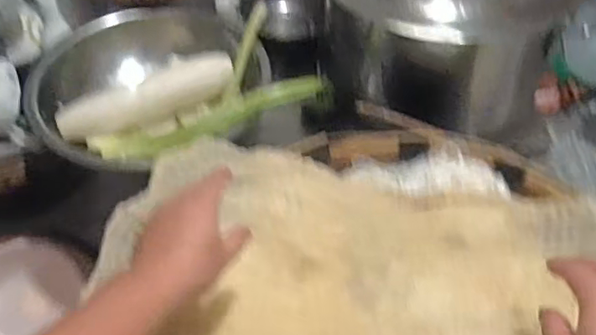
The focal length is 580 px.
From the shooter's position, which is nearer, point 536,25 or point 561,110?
point 536,25

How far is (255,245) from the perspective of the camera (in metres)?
0.599

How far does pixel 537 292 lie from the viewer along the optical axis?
0.605 metres

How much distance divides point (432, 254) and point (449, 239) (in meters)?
0.024

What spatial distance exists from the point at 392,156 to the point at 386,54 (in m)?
0.139

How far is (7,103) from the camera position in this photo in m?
0.794

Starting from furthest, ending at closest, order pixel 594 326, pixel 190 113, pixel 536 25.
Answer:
pixel 190 113, pixel 536 25, pixel 594 326

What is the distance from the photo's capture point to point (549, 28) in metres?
0.714

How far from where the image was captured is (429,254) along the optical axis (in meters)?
0.640

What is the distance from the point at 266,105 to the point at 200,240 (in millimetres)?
307

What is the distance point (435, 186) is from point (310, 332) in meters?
0.217

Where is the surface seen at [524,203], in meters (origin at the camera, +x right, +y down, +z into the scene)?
(0.245, 0.038, 0.665)

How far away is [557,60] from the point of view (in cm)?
112.9

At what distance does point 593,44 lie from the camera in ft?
3.698

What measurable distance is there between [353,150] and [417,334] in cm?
22.5

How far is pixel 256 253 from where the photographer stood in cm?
59.8

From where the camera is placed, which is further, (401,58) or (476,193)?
(401,58)

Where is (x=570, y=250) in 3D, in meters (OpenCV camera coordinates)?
(0.274, 0.083, 0.626)

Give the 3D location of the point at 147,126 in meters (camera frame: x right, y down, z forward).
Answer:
(-0.209, -0.058, 0.788)

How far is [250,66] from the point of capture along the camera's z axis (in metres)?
0.804

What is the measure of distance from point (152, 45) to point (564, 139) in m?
0.810

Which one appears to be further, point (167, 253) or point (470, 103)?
point (470, 103)

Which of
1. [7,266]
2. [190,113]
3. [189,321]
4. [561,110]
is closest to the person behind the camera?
[189,321]
